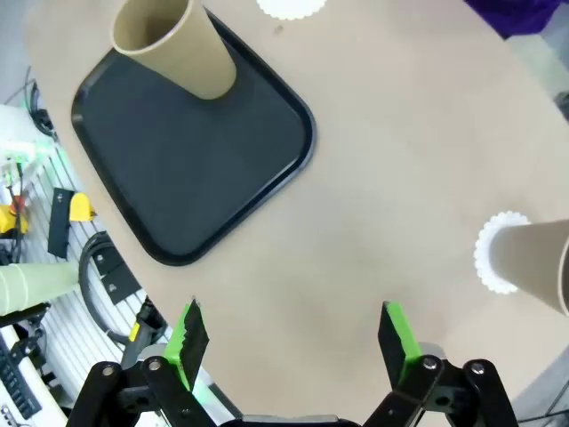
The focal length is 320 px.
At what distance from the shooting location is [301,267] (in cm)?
36.5

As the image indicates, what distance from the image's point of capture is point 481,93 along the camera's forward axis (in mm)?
322

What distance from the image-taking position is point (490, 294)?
0.326 metres

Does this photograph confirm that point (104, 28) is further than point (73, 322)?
No

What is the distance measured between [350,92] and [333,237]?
170 millimetres

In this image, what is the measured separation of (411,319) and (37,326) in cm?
74.6

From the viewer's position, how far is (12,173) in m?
0.553

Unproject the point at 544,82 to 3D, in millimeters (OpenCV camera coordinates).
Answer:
(1198, -658, 1066)

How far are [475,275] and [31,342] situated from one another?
892 mm

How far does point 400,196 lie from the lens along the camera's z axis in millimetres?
344

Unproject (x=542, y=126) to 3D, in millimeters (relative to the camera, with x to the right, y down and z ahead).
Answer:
(323, -122, 308)

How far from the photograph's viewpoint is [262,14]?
0.365 metres

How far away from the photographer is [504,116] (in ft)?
1.043

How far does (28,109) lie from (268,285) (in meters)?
0.712

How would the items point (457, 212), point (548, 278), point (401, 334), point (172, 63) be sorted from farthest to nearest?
point (457, 212), point (172, 63), point (548, 278), point (401, 334)

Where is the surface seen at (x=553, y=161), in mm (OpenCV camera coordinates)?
(335, -78, 306)

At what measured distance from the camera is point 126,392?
0.082 metres

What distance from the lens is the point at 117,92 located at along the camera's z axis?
0.396 m

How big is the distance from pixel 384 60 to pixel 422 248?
0.227m

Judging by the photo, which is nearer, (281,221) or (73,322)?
(281,221)

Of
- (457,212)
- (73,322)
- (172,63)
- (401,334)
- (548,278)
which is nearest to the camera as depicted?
(401,334)

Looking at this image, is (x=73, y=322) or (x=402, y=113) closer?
(x=402, y=113)

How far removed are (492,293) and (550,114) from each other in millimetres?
247
